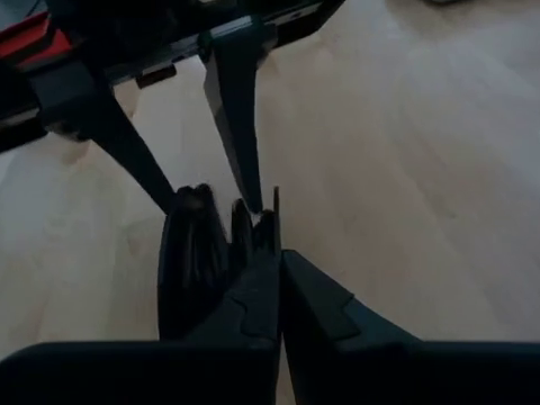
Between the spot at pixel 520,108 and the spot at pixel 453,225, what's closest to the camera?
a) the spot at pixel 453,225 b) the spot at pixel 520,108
a)
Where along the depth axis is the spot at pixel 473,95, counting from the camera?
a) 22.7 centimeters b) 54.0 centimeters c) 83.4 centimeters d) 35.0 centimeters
a)
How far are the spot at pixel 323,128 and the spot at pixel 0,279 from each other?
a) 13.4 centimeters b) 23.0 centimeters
b)
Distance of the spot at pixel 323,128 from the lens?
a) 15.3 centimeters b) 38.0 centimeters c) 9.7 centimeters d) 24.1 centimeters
d)
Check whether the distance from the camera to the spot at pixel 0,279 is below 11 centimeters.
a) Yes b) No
b)
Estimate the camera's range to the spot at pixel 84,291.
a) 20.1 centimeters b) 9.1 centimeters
a)
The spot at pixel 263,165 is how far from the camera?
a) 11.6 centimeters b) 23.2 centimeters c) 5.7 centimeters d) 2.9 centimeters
b)
